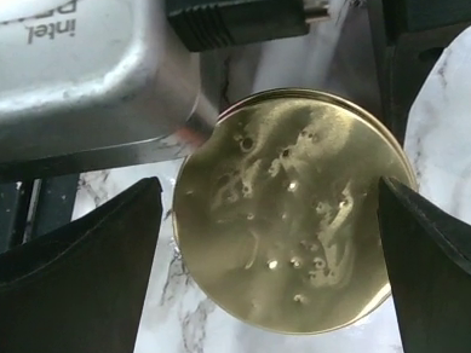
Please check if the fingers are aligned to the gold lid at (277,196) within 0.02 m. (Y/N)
Y
